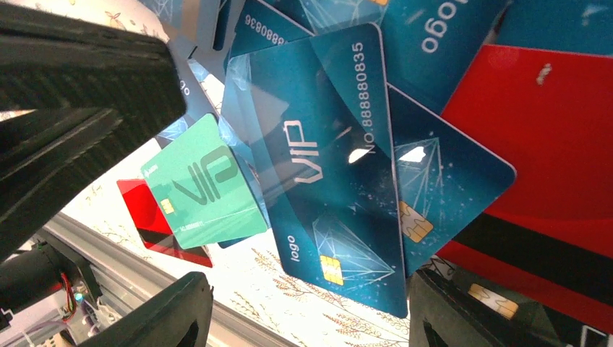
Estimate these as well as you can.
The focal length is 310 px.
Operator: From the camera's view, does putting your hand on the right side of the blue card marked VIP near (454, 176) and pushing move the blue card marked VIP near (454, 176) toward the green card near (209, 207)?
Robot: Yes.
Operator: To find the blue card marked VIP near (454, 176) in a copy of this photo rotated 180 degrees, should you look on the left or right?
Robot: Left.
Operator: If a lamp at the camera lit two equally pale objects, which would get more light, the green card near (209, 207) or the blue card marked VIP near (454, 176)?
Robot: The blue card marked VIP.
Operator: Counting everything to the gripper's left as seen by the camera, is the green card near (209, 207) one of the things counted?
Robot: Yes.
